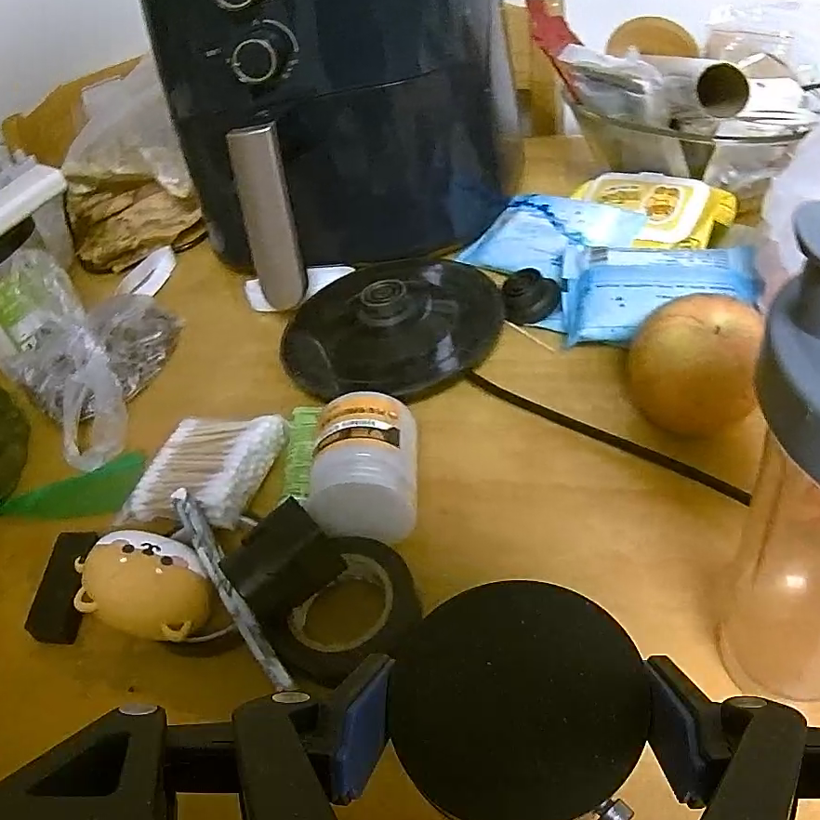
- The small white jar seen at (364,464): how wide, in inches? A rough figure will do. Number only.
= 2
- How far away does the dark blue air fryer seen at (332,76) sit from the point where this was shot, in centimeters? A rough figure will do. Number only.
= 36
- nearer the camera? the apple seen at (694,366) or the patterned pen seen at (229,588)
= patterned pen
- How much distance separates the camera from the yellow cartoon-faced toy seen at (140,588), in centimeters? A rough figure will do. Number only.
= 28
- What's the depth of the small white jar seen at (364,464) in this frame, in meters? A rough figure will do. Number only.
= 0.30
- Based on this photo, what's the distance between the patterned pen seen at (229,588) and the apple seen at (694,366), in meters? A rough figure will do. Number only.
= 0.24
